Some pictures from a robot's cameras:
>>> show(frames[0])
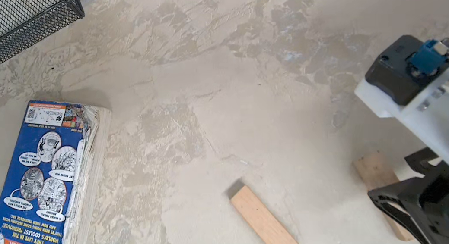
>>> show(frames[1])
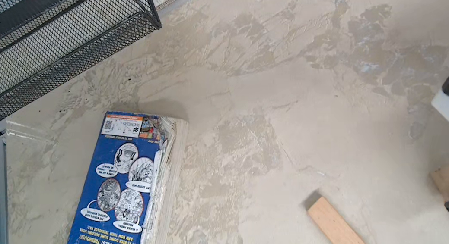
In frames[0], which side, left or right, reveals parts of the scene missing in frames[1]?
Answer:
right
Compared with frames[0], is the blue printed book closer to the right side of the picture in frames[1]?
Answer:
yes
